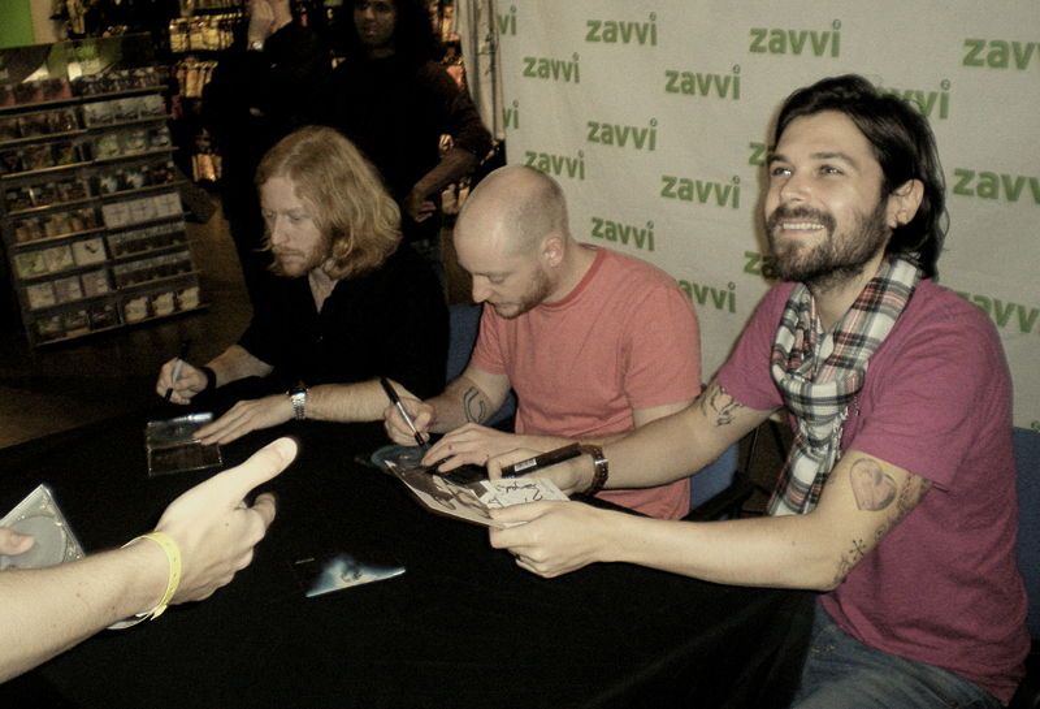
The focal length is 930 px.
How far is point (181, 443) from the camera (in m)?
2.137
